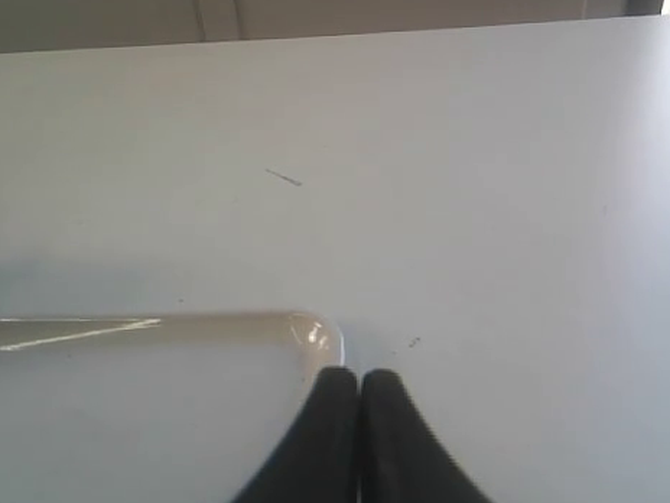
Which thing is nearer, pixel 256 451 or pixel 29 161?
pixel 256 451

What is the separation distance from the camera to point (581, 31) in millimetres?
669

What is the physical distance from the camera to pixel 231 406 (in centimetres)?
33.9

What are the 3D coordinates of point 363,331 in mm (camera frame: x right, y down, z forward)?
(15, 42, 371)

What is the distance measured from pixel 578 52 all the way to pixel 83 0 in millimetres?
540

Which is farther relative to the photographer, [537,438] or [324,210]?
[324,210]

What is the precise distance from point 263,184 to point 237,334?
0.15m

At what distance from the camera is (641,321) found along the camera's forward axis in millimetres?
359

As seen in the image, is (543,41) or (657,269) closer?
(657,269)

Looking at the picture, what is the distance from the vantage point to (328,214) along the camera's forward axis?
0.46 meters

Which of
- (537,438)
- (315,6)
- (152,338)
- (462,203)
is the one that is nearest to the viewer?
(537,438)

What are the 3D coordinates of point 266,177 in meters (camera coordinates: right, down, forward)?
(-0.049, -0.053, 0.504)

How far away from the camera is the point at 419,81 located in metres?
0.61

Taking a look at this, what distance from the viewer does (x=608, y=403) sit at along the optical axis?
1.052 feet

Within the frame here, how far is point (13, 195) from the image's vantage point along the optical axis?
20.27 inches

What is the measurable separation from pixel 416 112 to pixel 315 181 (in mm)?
123

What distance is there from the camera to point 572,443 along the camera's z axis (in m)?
0.31

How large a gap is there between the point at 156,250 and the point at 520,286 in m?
0.22

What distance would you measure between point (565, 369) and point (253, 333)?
15.7cm

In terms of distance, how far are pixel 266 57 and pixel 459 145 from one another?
0.836 ft

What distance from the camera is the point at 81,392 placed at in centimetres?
35.5

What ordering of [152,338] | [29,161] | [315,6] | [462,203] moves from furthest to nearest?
1. [315,6]
2. [29,161]
3. [462,203]
4. [152,338]

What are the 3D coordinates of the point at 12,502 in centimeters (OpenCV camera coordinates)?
(-13.5, 10.5, 31.0)
